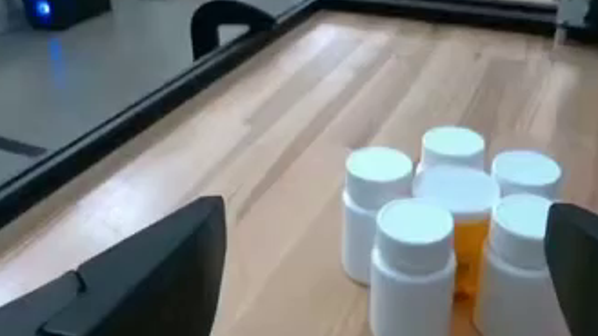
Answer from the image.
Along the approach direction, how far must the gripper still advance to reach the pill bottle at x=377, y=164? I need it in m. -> For the fingertips to be even with the pill bottle at x=377, y=164, the arm must advance 0.195 m.
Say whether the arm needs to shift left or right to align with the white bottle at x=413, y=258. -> In the photo, the white bottle at x=413, y=258 is found to the right of the gripper.
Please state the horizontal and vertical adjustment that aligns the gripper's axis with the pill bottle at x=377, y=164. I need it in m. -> The in-plane displacement from the gripper axis to the pill bottle at x=377, y=164 amounts to 0.008 m right and 0.070 m down.
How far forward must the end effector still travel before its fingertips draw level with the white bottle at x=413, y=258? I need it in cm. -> Along the tool axis, the white bottle at x=413, y=258 sits beyond the tool tip by 13.1 cm.
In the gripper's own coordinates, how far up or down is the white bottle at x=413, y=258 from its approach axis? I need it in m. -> In the gripper's own frame, the vertical correction needed to align with the white bottle at x=413, y=258 is 0.088 m down.
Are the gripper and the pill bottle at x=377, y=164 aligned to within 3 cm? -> no
